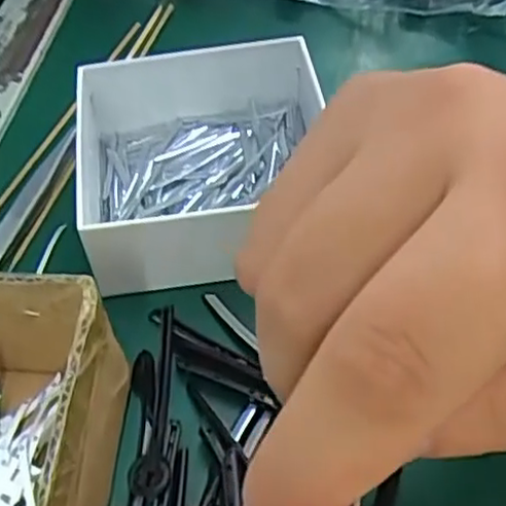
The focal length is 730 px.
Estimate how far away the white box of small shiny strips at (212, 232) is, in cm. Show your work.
Edges: (199, 49), (199, 284)
Actual span ≈ 10.1 cm
Apparent span = 284 − 49 = 235 px
Depth = focal length × actual span / apparent span = 730 × 10.1 / 235 = 31.4 cm
